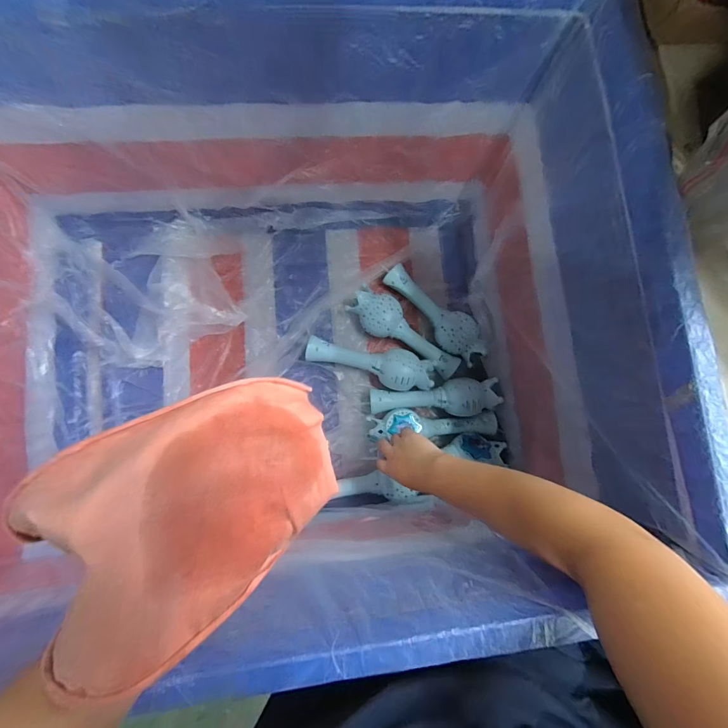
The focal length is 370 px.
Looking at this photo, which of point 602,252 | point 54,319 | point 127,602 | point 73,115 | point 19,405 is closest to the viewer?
point 127,602

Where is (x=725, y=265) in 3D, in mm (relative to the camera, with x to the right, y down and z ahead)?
(320, -87, 327)

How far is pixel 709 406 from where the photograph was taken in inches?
12.56

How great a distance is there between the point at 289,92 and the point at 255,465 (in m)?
0.451

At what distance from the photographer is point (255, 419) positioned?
0.768ft

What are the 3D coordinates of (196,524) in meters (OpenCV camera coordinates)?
(-0.096, 0.092, 0.212)

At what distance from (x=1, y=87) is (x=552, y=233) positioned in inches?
26.68

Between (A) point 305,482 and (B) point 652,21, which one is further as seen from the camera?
(B) point 652,21

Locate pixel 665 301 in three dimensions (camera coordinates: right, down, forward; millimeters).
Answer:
(280, -58, 343)

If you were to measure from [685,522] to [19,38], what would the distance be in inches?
31.20

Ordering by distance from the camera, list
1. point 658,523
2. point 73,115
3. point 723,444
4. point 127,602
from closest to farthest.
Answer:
point 127,602 → point 723,444 → point 658,523 → point 73,115

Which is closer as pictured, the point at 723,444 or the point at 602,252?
the point at 723,444

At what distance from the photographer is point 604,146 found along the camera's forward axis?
1.298ft

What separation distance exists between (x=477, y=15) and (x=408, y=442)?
1.643 feet

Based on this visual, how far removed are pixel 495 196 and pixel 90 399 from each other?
30.78 inches

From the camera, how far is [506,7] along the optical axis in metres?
0.388

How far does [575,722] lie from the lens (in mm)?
382

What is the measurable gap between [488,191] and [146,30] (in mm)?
497

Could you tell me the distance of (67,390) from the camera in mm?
635

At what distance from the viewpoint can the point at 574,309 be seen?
46.1 cm

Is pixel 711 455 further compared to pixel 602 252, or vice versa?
pixel 602 252

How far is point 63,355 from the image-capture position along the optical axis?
25.24 inches

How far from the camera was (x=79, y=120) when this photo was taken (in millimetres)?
467
